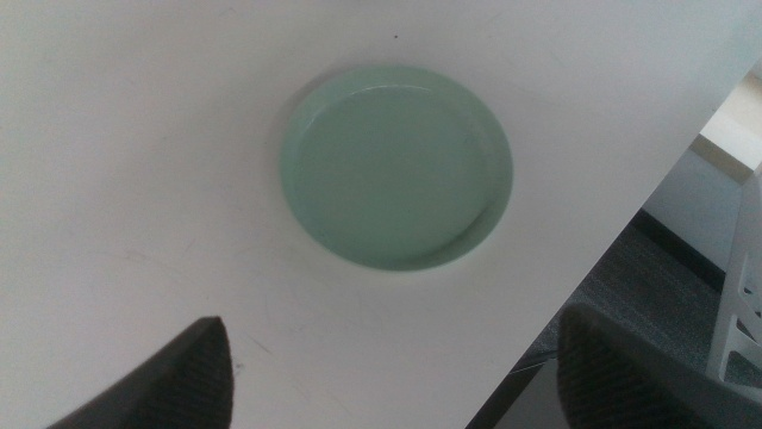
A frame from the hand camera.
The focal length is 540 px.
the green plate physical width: 18.4 cm
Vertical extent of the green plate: 1.8 cm
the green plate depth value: 44.1 cm
